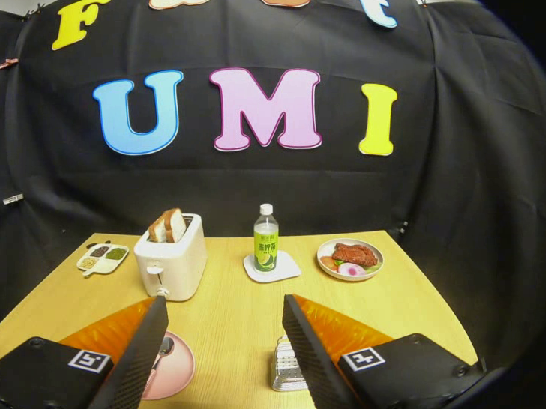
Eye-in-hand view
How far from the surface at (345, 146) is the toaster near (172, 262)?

71.0 cm.

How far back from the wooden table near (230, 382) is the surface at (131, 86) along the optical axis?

34.0 cm.

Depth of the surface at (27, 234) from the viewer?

69.1 cm.

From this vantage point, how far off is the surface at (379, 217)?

98.2 cm.

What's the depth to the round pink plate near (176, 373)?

31.3 cm.

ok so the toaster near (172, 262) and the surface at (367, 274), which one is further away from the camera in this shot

The surface at (367, 274).

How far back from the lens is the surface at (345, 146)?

84.1 cm.

